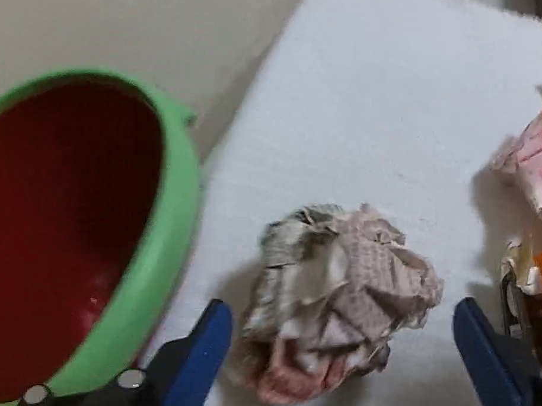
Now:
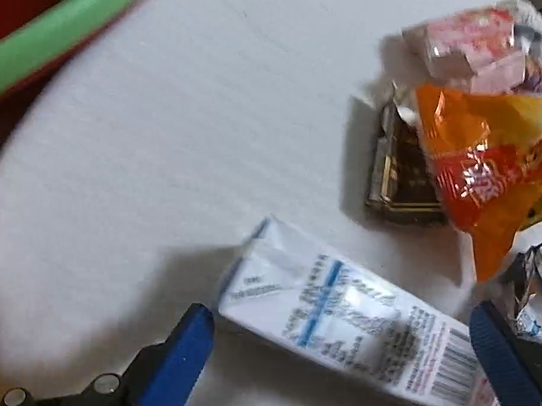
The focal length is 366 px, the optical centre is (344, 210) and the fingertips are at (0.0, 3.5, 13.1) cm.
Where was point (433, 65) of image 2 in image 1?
[541, 212]
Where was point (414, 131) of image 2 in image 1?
out of view
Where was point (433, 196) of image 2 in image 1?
out of view
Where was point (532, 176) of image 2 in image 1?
out of view
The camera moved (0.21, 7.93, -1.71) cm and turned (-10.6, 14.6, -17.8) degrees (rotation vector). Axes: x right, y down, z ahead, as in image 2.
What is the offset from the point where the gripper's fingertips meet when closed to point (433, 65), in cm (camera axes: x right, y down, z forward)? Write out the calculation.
In image 1: (541, 212)
Lens distortion: too large to triangulate
Estimated depth: about 20.9 cm
Right of the camera: about 5.5 cm
Down from the camera: about -8.9 cm
Offset = (right, down, depth) - fingertips = (5.5, -8.9, 20.9) - (0.0, 3.5, 13.1) = (5.5, -12.4, 7.8) cm
Would closing now pinch that exact spot? no
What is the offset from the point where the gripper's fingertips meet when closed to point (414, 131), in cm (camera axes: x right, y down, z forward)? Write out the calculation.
In image 1: out of view, so can't triangulate
Estimated depth: about 19.0 cm
Right of the camera = (x - centre x) * depth / focal length = (414 - 344) * 19.0 / 366 = 3.6 cm
Down from the camera = (y - centre y) * depth / focal length = (131 - 210) * 19.0 / 366 = -4.1 cm
Offset = (right, down, depth) - fingertips = (3.6, -4.1, 19.0) - (0.0, 3.5, 13.1) = (3.6, -7.6, 5.9) cm
Would closing now pinch that exact spot? no
